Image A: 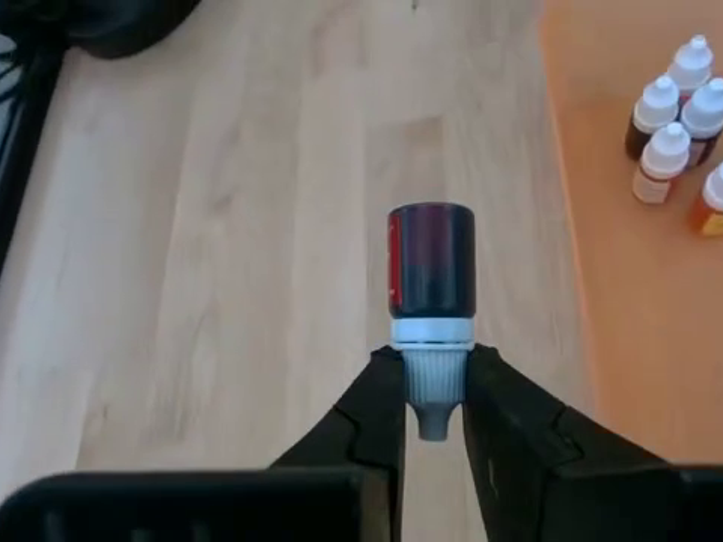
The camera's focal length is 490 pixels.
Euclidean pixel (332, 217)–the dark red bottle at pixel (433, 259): 19 centimeters
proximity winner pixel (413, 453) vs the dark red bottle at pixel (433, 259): The dark red bottle at pixel (433, 259)
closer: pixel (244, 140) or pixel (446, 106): Pixel (446, 106)
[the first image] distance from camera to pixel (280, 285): 29 centimeters
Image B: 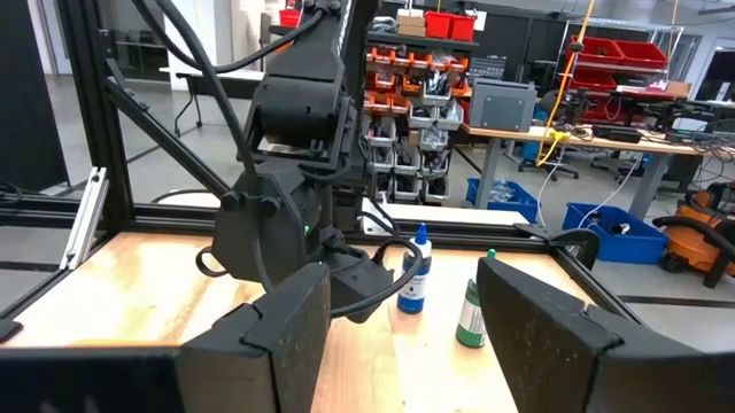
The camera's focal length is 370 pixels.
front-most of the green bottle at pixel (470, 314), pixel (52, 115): The green bottle at pixel (470, 314)
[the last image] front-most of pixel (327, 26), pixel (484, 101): Pixel (327, 26)
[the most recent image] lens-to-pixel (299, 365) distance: 7 centimeters
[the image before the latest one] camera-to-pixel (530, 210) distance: 25 centimeters
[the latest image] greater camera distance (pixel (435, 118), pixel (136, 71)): Pixel (136, 71)
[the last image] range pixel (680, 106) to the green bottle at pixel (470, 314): 367 centimeters
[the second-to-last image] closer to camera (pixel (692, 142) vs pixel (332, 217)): Pixel (692, 142)
